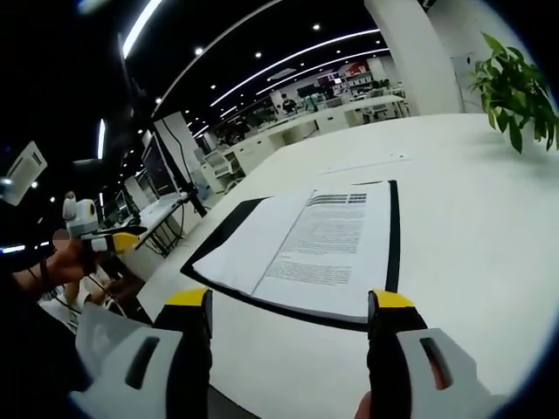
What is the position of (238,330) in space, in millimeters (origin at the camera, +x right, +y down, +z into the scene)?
(-68, 167, 220)

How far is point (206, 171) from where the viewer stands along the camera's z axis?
3.400m

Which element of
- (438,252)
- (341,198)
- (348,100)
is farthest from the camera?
(348,100)

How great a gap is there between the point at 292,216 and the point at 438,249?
0.972 ft

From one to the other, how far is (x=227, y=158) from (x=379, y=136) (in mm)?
3082

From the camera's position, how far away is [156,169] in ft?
1.869

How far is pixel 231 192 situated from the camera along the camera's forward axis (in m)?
0.815

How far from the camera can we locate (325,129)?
222.6cm

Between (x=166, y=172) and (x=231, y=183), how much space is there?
3.057m

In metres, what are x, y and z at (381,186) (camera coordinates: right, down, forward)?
(0.200, -0.058, 0.350)

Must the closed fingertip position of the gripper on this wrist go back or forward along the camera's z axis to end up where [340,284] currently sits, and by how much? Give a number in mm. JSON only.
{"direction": "forward", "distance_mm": 89}

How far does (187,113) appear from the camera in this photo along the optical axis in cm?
417.3

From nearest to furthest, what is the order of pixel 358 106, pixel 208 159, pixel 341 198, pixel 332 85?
pixel 341 198, pixel 358 106, pixel 208 159, pixel 332 85

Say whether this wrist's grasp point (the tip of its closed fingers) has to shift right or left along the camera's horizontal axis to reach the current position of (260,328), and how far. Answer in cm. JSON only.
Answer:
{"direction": "left", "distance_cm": 3.9}

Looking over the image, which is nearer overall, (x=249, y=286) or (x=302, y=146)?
(x=249, y=286)

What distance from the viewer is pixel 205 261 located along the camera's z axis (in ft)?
1.241

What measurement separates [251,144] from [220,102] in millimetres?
3308

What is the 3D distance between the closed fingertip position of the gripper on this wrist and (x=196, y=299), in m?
0.076

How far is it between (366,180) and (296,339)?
371 mm

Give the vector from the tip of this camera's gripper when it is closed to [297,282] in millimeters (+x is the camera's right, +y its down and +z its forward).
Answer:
(12, 35, 123)

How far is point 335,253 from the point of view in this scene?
262 millimetres

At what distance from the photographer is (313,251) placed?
28.5 centimetres

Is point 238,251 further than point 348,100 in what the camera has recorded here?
No

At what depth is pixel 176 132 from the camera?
3.751 metres

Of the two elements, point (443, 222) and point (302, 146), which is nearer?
point (443, 222)

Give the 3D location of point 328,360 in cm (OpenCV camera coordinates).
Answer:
(4.5, 15.5, 14.5)

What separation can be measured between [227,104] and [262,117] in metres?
1.231
